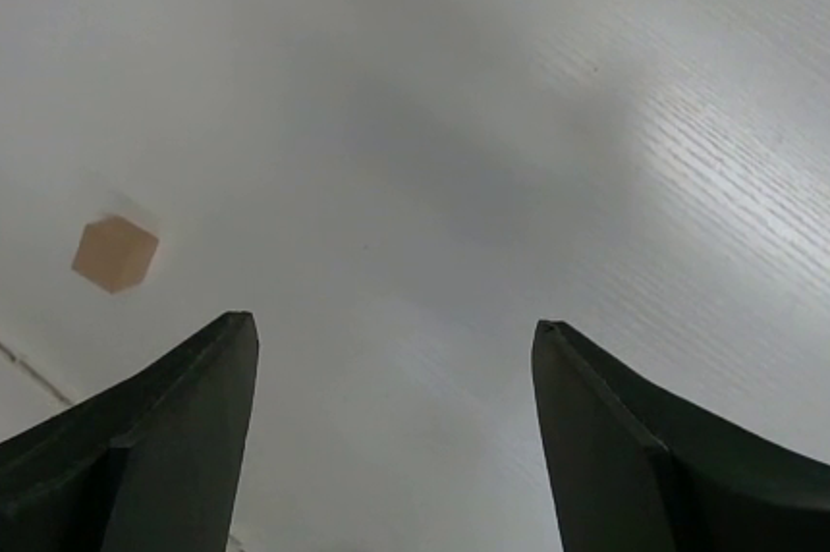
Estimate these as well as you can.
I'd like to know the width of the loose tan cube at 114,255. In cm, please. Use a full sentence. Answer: In reality, the loose tan cube at 114,255 is 4.0 centimetres wide.
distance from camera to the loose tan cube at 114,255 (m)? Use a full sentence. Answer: The depth of the loose tan cube at 114,255 is 0.416 metres.
